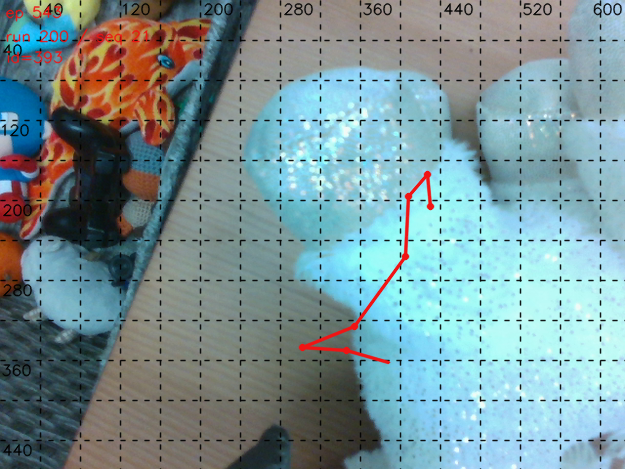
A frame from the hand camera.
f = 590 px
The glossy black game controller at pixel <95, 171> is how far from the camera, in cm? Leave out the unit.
57.7
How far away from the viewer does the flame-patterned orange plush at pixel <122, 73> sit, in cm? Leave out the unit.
57.8
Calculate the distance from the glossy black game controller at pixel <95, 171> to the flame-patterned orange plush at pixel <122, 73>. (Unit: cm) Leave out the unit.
9.8
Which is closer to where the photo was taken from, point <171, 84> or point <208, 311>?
point <208, 311>
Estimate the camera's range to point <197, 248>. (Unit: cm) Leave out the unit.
20.0
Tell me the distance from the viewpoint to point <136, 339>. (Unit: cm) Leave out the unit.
20.4
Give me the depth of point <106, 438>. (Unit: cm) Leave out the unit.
20.6
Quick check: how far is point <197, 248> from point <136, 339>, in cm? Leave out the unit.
3.8
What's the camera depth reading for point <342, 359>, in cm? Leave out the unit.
19.5
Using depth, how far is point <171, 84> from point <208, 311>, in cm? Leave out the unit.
43.5
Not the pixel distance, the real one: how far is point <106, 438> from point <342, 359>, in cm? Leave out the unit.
8.7
